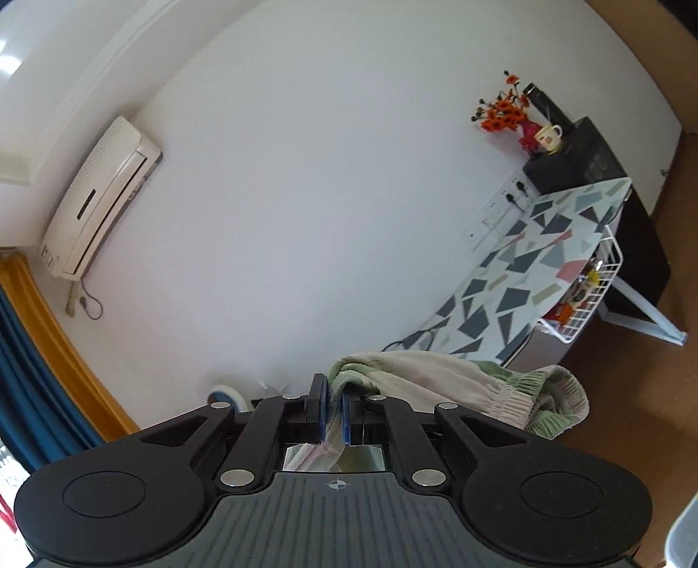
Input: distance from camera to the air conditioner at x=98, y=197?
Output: 1.143 m
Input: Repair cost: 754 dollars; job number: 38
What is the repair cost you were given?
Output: 754 dollars
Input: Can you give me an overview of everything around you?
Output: I'm in a room with pale walls, seen at a tilt, with a white air conditioner high on the wall and blue and yellow curtains at the left. A table with a geometric-patterned top stands along the wall, near a dark cabinet holding orange-red flowers and a mug. My black gripper is in front, with a pale cloth with green parts at its jaws.
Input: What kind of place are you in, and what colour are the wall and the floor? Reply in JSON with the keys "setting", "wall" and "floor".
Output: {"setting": "indoor room", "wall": "white", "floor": "brown"}
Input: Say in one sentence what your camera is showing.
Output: My camera shows a tilted view of a room, with a light-coloured cloth at my black gripper and a patterned table against the wall behind it.
